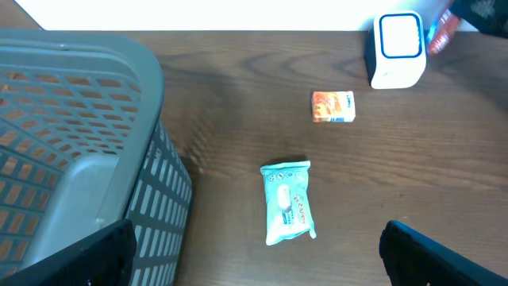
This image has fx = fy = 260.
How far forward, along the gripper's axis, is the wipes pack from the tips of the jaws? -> 9.0 inches.
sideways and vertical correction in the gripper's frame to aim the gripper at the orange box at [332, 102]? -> Right by 5.5 inches and down by 2.7 inches.
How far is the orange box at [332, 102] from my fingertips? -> 16.6 inches.
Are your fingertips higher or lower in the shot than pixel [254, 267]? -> Higher.
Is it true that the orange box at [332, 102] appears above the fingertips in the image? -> Yes.
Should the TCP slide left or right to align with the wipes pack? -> Right.
